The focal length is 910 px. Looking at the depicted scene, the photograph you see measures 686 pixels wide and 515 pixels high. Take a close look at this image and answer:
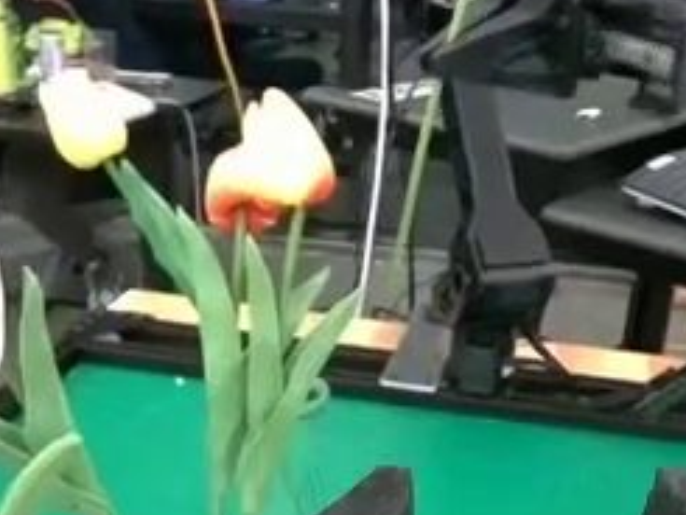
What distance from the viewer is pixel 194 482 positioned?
0.674 m

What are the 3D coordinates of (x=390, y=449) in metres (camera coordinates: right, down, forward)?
(0.039, 0.154, 0.719)

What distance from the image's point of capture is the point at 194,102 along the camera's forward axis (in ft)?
7.795

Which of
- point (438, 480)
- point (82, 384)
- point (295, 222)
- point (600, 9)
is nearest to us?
point (295, 222)

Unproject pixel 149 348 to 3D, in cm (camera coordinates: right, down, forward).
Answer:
(-17.5, 8.5, 85.6)

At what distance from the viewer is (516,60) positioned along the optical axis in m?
0.469

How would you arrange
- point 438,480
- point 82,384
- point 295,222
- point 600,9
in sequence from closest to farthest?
point 295,222
point 600,9
point 438,480
point 82,384

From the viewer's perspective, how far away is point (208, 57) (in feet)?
11.694

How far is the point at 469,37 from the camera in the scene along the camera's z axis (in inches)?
17.92

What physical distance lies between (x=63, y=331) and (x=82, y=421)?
5.76 inches

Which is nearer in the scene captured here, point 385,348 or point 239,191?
point 239,191

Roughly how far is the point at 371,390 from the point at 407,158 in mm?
556

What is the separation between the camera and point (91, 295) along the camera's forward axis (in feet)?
9.908

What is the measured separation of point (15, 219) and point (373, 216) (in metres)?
2.102

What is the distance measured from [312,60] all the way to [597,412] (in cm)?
308.5

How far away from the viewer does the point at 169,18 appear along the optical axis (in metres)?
3.521

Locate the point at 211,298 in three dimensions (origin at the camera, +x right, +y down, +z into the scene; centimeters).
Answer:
(-5.4, 1.8, 38.8)

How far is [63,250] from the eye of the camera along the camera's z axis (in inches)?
118.83

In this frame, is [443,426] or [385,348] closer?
[443,426]

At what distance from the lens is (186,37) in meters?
3.549

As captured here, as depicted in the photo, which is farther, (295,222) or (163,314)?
(163,314)

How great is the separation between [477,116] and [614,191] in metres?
0.471

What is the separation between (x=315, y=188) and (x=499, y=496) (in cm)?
37.8
